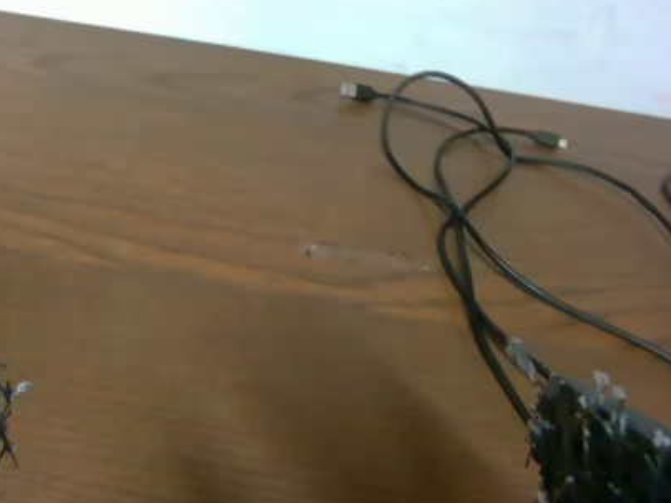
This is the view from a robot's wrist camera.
[request] Does the surface at [352, 263] sit beyond the 60cm mark from the camera?
[reply] no
[request] Does the surface at [538, 337] sit beyond the 20cm mark from the camera?
[reply] yes
[request] Does the surface at [269, 185] sit beyond the 20cm mark from the camera?
[reply] yes
[request] Does the surface at [409, 67] sit beyond the 25cm mark from the camera?
[reply] yes
[request] Does the surface at [555, 185] sit beyond the 110cm mark from the camera?
[reply] no
[request] Does the surface at [127, 136] sit beyond the 20cm mark from the camera?
[reply] yes
